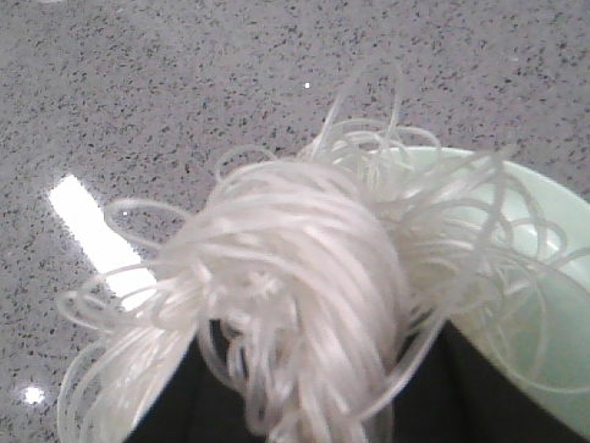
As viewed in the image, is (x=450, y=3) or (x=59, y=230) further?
(x=59, y=230)

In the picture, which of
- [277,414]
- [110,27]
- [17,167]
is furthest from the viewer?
[110,27]

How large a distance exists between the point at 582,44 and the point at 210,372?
0.740 ft

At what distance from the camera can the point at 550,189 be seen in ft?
0.670

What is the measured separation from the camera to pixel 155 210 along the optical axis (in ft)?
0.992

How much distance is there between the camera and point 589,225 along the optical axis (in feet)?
0.641

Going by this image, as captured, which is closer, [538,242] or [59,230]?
[538,242]

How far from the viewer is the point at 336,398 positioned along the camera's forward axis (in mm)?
97

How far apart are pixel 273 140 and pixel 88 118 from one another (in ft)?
0.430

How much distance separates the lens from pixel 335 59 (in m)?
0.302

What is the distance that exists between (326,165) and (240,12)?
0.249 meters

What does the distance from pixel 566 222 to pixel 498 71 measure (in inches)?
3.45

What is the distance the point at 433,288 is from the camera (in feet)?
0.350

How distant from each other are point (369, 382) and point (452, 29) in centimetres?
22.5

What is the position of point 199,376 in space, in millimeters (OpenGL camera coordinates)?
(-15, -24, -96)

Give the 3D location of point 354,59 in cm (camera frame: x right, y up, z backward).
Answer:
(3.0, 8.1, -29.7)

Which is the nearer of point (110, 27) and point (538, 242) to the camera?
point (538, 242)

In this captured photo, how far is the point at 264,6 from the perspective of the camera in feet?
1.130

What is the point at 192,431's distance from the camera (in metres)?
0.085

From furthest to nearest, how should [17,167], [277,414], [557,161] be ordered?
[17,167]
[557,161]
[277,414]

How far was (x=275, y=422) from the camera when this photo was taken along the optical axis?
0.315 feet

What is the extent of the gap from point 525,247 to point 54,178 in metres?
0.257

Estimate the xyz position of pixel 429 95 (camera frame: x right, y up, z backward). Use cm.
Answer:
(6.1, 5.7, -26.8)
